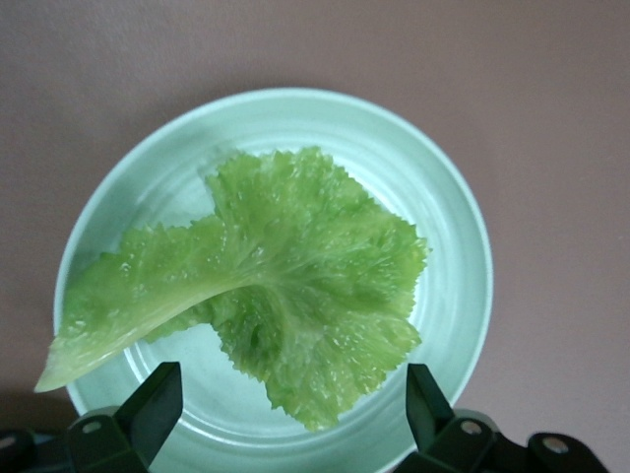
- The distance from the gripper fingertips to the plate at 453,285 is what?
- 0.10 meters.
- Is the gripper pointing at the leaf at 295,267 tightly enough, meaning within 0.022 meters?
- Nope.
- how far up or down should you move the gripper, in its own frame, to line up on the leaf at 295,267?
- Up by 0.05 meters.
